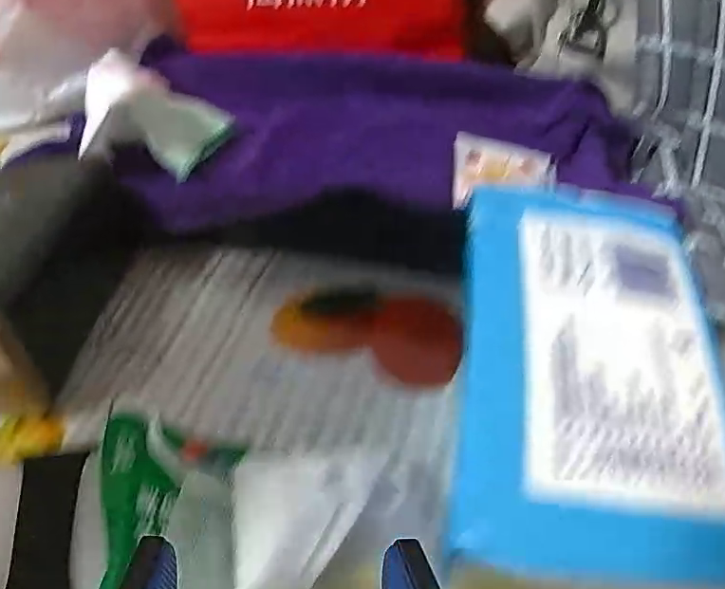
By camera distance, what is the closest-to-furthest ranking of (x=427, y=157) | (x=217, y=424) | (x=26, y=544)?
(x=26, y=544)
(x=217, y=424)
(x=427, y=157)

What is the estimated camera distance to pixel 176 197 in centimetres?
28.1

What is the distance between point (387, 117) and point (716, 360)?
0.289 meters

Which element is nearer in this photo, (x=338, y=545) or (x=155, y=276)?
(x=338, y=545)

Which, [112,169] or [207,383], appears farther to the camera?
[112,169]

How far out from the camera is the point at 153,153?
0.340 metres

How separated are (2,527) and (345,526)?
0.111 metres

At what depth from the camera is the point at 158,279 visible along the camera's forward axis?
0.284 meters

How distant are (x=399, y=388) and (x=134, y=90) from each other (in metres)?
0.240

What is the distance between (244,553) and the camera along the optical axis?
15.2cm

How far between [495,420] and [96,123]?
11.55 inches

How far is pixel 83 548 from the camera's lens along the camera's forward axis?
5.79 inches

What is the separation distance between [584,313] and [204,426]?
14.6cm

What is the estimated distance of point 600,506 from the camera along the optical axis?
5.08 inches

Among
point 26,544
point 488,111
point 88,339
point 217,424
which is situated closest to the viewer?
point 26,544

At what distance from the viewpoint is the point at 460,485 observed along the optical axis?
5.41 inches

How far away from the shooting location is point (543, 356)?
164 millimetres

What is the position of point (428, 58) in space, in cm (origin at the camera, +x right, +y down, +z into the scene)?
(5.2, -17.6, 40.8)

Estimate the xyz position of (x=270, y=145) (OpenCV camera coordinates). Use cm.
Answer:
(-5.7, -9.9, 37.2)

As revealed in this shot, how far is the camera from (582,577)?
0.385 ft

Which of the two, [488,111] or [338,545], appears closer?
[338,545]

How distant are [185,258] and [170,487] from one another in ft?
0.496

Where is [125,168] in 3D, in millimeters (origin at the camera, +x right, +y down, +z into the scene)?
(-146, -85, 345)
